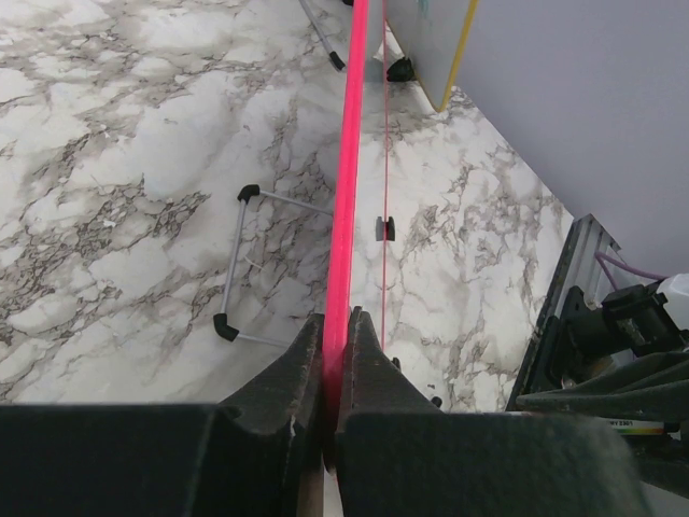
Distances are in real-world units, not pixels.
Between the point at (424, 303) and the point at (482, 126), the distance is 41.8 cm.
The point at (44, 380) lies at roughly 30.1 cm from the camera.
Between the point at (52, 310) and the point at (646, 338), the lens is nearest to the point at (52, 310).
Relative to the camera, the point at (379, 389) sits at a depth of 8.7 cm.
